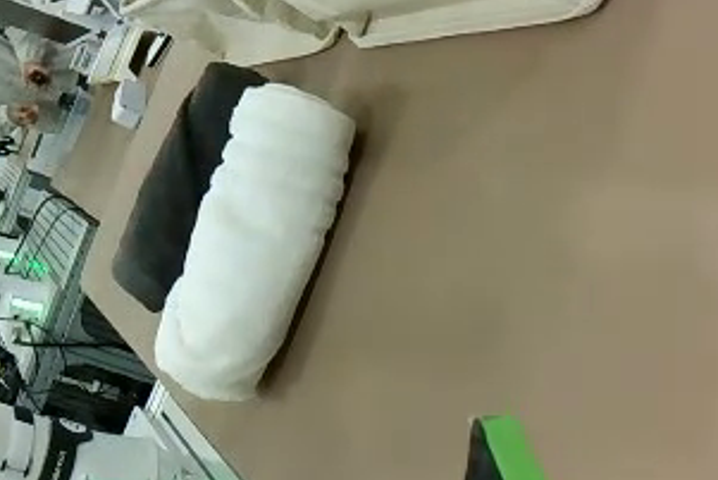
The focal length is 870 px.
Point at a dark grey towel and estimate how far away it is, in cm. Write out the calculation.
Location: (151, 249)
Edges: (132, 294), (233, 67)
Size in pixels = sqrt((233 - 132)^2 + (294 - 67)^2) = 248 px
True size ≈ 21.0 cm
Distance from the camera = focal length * true size / size in pixels = 870 * 21.0 / 248 = 73.7 cm
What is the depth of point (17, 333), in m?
2.071
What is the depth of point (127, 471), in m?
1.021
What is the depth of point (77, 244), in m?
2.110
